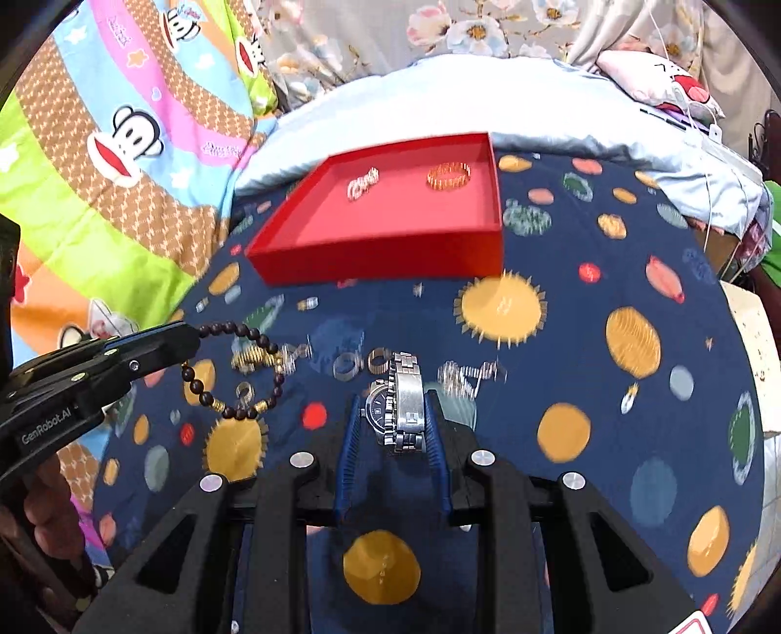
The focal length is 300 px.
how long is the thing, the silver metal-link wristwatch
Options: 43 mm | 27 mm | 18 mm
43 mm
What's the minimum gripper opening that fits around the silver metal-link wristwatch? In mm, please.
16 mm
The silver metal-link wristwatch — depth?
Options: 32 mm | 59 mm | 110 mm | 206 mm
110 mm
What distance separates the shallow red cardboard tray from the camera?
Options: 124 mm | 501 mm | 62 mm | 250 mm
250 mm
